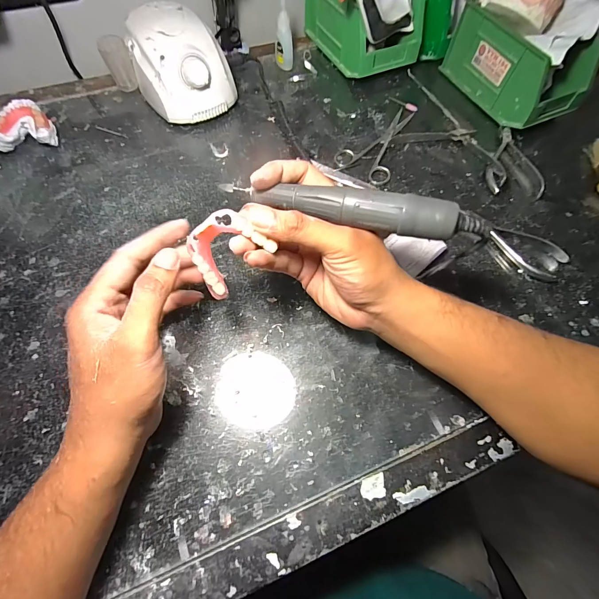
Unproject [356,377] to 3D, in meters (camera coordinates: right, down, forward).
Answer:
(0.050, 0.069, 0.288)

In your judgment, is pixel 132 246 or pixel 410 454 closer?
pixel 132 246

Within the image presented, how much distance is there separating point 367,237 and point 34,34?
20.24 inches

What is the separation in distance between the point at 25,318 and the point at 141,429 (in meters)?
0.192

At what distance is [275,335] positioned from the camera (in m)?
0.303

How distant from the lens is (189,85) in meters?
0.390

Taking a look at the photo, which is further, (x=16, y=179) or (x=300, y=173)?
(x=16, y=179)

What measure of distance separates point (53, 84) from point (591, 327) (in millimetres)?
722

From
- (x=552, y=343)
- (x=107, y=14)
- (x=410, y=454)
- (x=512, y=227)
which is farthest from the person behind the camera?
(x=107, y=14)

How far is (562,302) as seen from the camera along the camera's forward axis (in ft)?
1.071

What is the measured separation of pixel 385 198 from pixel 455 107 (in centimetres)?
40.0

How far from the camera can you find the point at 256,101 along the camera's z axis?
451mm

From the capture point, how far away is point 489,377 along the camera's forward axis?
23.5cm

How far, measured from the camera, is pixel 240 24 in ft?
1.645

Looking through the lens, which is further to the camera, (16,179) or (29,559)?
(16,179)

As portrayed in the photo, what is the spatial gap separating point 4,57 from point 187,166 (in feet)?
0.985

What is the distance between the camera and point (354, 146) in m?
0.417

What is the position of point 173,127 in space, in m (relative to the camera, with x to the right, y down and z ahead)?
(-0.166, -0.225, 0.425)

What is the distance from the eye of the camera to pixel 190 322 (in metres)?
0.305

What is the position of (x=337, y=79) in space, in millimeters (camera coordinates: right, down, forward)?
(57, -329, 484)

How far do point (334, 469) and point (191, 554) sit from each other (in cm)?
11.7

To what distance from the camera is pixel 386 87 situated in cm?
47.7

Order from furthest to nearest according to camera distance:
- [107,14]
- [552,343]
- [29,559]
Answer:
[107,14], [552,343], [29,559]
